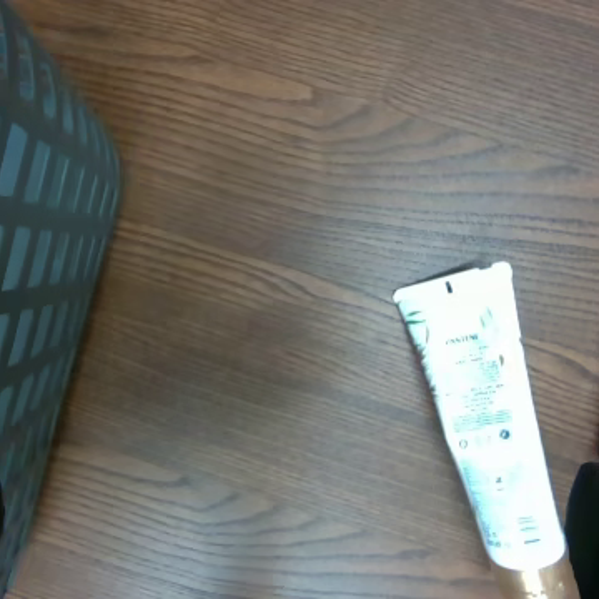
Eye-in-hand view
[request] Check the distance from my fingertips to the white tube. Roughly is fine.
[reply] Something like 0.28 meters.
